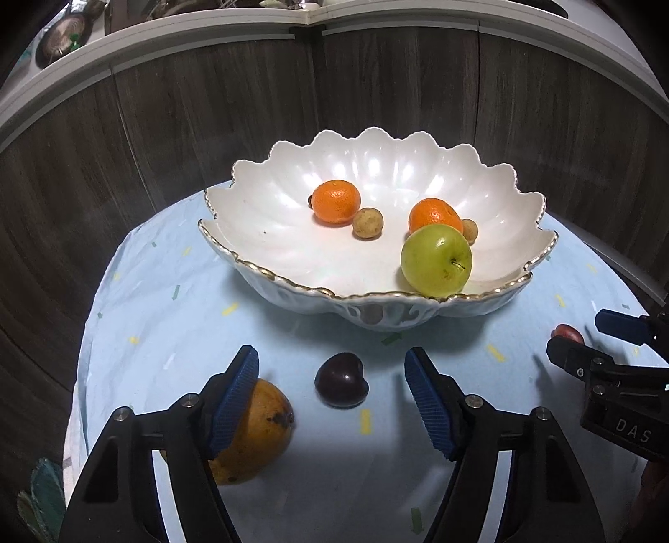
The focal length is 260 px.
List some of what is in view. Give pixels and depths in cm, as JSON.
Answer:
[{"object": "green apple", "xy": [436, 259], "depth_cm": 14.3}, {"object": "yellow mango", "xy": [256, 434], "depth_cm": 9.3}, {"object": "dark cherry", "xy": [340, 384], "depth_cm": 12.1}, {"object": "white scalloped bowl", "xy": [267, 233], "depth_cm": 22.7}]

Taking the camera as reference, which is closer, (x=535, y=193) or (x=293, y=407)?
(x=293, y=407)

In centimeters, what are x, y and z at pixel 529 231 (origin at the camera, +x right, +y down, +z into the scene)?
(14.8, -3.9, 14.8)

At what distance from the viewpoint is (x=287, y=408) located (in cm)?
11.2

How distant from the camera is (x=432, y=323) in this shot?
0.162 meters

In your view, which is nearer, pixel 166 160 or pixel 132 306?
pixel 132 306

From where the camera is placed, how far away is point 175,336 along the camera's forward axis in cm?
16.4

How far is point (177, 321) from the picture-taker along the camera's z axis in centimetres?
17.4

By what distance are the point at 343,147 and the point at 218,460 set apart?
1.057 feet

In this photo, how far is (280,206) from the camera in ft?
0.824

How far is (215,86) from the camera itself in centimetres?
32.6

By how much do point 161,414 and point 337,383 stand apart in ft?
0.274

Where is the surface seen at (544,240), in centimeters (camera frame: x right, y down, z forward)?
(13.6, -2.8, 12.0)

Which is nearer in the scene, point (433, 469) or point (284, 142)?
point (433, 469)

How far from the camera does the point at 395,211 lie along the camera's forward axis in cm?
25.3

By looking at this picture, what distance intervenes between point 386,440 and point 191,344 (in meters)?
0.141

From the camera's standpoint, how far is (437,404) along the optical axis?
7.6cm

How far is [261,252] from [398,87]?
45.3cm
